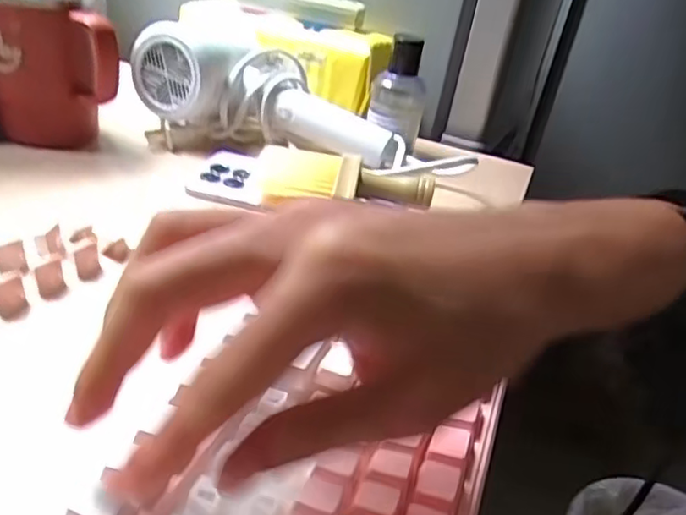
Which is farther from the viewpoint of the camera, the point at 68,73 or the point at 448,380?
the point at 68,73

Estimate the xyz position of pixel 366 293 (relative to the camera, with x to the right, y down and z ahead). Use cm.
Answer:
(0.6, 0.9, 15.9)

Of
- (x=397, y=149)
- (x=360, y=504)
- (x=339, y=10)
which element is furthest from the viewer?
(x=339, y=10)

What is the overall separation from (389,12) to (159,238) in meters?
0.917

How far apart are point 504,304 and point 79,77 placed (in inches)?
16.26

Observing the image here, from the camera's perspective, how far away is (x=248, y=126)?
1.866 feet

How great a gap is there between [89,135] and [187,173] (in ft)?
0.304

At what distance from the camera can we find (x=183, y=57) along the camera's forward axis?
51.0cm

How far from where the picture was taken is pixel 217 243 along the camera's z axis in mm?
175

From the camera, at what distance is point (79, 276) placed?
356mm

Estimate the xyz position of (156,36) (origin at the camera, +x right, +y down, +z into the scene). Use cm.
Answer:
(-14.6, -16.8, 50.8)

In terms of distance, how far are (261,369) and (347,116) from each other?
0.421m

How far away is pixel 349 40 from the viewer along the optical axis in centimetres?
60.5

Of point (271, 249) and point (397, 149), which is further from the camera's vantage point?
point (397, 149)

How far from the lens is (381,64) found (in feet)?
2.099

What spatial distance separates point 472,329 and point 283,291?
0.053 meters

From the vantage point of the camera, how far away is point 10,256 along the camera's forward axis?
349 mm

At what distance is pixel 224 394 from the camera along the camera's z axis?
0.162 metres

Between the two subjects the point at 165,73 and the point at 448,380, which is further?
the point at 165,73

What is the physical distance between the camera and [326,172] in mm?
513

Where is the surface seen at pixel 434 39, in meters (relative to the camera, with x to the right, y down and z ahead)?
(0.147, -0.349, 1.087)

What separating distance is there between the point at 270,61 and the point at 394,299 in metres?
0.458

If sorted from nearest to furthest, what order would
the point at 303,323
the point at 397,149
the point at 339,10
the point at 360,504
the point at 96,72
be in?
the point at 303,323, the point at 360,504, the point at 96,72, the point at 397,149, the point at 339,10
